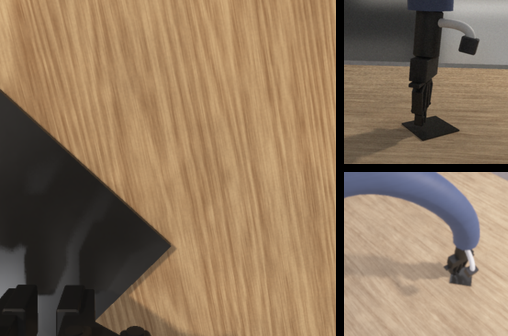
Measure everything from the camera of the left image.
Q1. So how far away from us is the tile at 5,228 in this picture? In cm, please. Number only.
A1. 15

Q2. So how far away from us is the point at 295,303 in this picture? In cm, please. Number only.
A2. 17

Q3. So how far away from us is the point at 250,30 in this picture? In cm, please. Number only.
A3. 14

